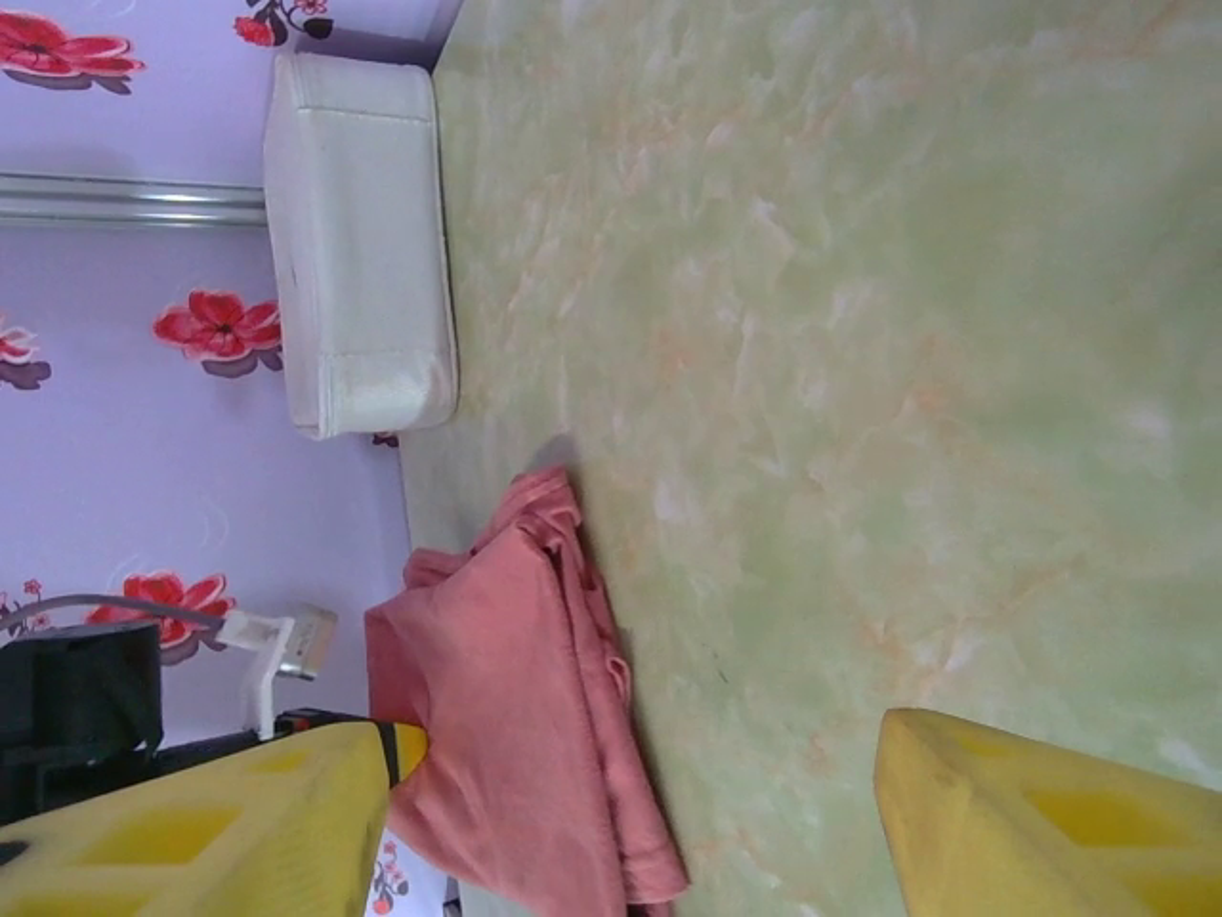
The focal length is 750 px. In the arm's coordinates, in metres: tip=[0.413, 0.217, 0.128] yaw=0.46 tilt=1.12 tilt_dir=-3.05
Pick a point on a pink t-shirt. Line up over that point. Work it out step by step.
Pink t-shirt: pixel (506, 736)
Going straight down, the gripper lands at: (1138, 608)
Error right in the image ≈ -0.292 m
Error up in the image ≈ -0.142 m
Image right, in the arm's axes = (cos(yaw), sin(yaw)) = (cos(0.46), sin(0.46)) = (0.896, 0.444)
Image up, in the arm's axes = (-sin(yaw), cos(yaw)) = (-0.444, 0.896)
Move = error right × image right + error up × image up = -0.292 × (0.896, 0.444) + (-0.142) × (-0.444, 0.896) = (-0.199, -0.257) m
Target = tip + move = (0.413, 0.217) + (-0.199, -0.257) = (0.214, -0.040) m
Distance to move = √((-0.199)² + (-0.257)²) = 0.325 m
Already lined up (within 0.02 m)? 0.325 ≥ 0.02, so no
